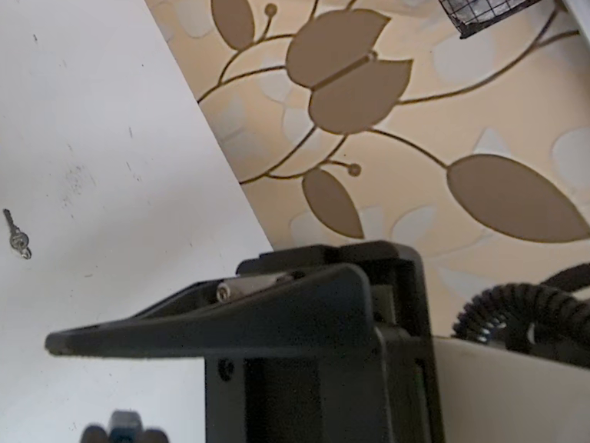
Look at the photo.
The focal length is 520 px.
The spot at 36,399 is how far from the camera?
The estimated depth of the spot at 36,399 from the camera is 35.3 cm.
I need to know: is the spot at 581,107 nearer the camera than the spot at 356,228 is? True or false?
True.
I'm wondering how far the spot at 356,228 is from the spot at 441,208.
Going straight from the spot at 441,208 to the spot at 356,228 covers 10.7 cm.
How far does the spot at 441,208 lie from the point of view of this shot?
The spot at 441,208 has a depth from the camera of 74.3 cm.
